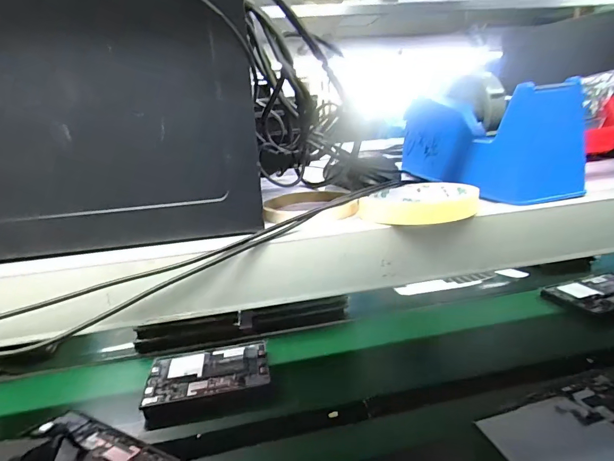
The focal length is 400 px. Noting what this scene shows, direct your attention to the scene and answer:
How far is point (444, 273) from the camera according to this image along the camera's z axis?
12.31 inches

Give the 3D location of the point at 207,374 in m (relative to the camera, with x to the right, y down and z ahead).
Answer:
(-0.211, 0.306, 0.849)

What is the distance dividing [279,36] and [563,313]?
3.593ft

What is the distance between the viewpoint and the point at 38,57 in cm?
23.9

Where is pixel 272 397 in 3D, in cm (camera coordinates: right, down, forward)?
(-7.2, 34.9, 83.7)

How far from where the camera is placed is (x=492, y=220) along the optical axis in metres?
0.307

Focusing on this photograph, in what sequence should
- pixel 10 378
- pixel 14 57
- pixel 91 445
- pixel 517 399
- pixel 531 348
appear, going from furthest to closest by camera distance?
pixel 531 348
pixel 10 378
pixel 517 399
pixel 91 445
pixel 14 57

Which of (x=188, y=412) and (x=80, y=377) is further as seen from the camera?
(x=80, y=377)

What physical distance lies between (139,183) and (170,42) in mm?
92

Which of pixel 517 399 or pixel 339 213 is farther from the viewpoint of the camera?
pixel 517 399

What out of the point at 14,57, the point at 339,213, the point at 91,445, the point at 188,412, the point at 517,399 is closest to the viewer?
the point at 14,57

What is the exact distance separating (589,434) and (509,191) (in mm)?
557

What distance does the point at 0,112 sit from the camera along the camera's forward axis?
247mm

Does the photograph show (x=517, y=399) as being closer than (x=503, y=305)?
Yes

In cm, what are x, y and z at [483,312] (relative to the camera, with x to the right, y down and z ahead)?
(53.2, 24.6, 120.7)

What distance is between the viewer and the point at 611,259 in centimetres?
120.8

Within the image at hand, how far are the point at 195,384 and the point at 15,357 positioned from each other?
50.1 cm

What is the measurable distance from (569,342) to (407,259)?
1.012 m

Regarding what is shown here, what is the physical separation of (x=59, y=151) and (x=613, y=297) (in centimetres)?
128.1

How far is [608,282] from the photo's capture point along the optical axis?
3.736ft

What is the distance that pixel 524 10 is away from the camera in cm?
93.1

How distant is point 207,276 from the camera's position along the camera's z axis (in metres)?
0.279

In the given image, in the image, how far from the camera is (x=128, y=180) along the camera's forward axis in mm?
269
